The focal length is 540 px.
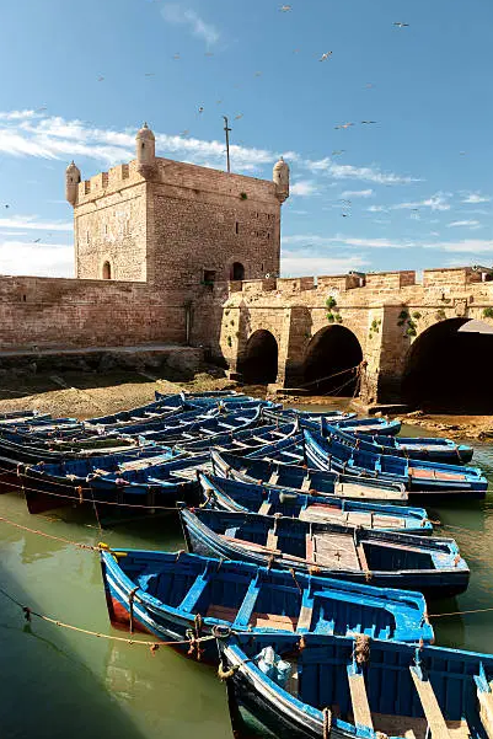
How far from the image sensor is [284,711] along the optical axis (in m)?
4.46

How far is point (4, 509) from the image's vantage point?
10.7m

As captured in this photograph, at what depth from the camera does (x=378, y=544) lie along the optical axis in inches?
301

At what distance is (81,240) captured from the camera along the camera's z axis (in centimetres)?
3202

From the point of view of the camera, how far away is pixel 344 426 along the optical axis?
47.8 ft

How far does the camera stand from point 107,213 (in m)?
29.1

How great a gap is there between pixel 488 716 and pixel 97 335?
22702mm

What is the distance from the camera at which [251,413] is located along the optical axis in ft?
50.3

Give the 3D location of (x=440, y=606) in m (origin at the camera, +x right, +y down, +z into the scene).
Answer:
(2.69, 3.28, 7.42)

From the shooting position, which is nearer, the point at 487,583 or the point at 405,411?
the point at 487,583

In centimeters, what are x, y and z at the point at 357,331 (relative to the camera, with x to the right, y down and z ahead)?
(416, -144, 2019)

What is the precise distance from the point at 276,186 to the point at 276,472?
23979 millimetres

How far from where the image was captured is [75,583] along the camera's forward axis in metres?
7.89

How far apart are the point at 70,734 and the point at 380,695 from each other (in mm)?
3032

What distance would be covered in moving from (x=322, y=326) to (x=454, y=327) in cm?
502

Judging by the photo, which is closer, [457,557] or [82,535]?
[457,557]

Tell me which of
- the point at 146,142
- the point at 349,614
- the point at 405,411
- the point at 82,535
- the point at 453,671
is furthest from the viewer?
the point at 146,142

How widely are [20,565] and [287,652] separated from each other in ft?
16.7

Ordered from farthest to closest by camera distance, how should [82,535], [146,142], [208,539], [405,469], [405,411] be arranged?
[146,142] → [405,411] → [405,469] → [82,535] → [208,539]

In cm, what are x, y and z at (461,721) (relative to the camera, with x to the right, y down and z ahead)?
(196, 320, 488)

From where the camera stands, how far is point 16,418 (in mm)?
14742

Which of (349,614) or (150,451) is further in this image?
(150,451)

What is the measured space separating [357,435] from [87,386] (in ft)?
38.9
